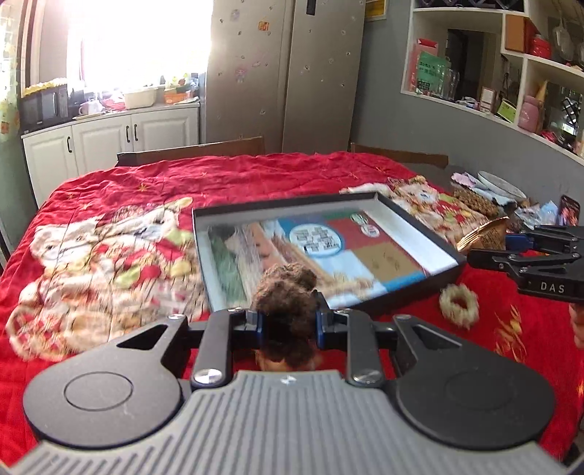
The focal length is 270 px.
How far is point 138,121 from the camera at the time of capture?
57.69 inches

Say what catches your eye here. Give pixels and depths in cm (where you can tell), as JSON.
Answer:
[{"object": "cream scrunchie", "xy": [458, 303]}, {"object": "packet", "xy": [482, 234], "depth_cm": 20.7}, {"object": "red quilted tablecloth", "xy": [110, 183], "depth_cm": 48.1}, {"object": "plate", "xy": [496, 185], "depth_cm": 75.9}, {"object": "black shallow box", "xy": [420, 292], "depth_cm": 28.9}, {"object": "fuzzy brown hair tie", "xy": [287, 292]}]

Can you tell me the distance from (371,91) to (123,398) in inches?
71.02

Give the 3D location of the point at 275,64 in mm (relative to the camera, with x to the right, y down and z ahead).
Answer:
(-75, -917, 1283)

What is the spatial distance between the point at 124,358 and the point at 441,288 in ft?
1.156

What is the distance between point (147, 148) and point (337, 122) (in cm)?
125.9

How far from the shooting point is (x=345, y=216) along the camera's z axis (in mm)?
445

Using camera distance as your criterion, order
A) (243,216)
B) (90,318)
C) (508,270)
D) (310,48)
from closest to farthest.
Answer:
1. (508,270)
2. (90,318)
3. (243,216)
4. (310,48)

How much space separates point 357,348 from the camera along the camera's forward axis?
0.074 m

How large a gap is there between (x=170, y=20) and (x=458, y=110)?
82.45 inches

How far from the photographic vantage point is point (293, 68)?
1.327 m

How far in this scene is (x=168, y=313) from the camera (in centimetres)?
24.9

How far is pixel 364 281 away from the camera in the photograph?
316 mm

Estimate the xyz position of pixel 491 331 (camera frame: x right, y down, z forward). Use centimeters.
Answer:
(25.1, 12.3, 25.2)

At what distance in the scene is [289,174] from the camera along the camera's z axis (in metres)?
0.591

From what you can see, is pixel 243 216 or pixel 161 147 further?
pixel 161 147

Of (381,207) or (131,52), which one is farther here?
(131,52)

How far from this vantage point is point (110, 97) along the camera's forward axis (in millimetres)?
1502
